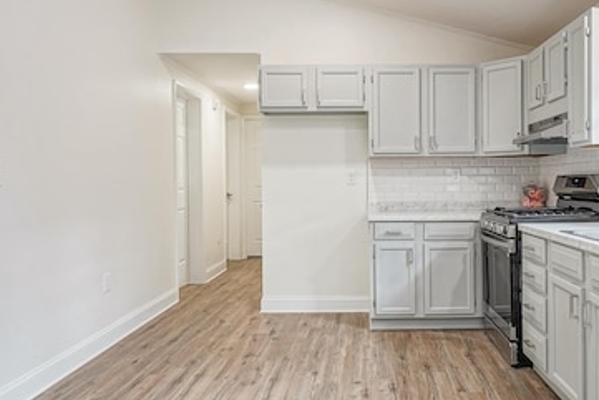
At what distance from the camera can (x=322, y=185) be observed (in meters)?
4.24

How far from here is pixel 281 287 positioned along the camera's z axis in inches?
170

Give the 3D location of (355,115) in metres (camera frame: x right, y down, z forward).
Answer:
(0.53, -0.76, 4.15)

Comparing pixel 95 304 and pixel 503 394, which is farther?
pixel 95 304

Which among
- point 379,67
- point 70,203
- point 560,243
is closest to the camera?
point 560,243

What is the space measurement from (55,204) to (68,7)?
122 centimetres

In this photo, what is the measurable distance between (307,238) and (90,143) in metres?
1.85

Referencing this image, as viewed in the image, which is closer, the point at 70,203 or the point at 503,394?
the point at 503,394

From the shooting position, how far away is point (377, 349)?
3245mm

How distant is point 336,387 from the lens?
106 inches

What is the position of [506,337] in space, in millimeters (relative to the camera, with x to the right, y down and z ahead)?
(1346, 890, 2874)

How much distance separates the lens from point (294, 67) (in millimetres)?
3970

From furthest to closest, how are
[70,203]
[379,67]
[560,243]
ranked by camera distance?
1. [379,67]
2. [70,203]
3. [560,243]

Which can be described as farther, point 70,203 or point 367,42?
point 367,42

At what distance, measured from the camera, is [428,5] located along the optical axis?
3.64 meters

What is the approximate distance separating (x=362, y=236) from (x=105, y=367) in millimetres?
2151

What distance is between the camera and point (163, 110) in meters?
4.49

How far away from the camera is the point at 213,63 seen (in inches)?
184

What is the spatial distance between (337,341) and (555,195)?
1.99m

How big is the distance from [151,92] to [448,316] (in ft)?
10.1

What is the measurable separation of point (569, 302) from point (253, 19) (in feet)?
11.2

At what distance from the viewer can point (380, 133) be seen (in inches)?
151

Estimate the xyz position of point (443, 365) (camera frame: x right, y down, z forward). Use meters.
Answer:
(0.91, 1.04, 2.85)
